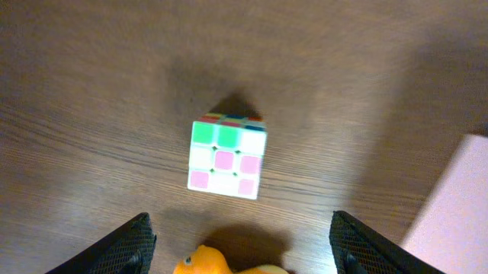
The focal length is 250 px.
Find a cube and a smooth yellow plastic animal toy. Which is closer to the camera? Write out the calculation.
Cube: at (227, 147), depth ≈ 18.9 cm
Smooth yellow plastic animal toy: at (206, 262), depth ≈ 24.1 cm
Compare the depths: 18.9 < 24.1
Closer to the camera: cube
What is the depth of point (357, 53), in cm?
22.1
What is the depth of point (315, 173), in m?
0.25
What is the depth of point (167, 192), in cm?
26.5
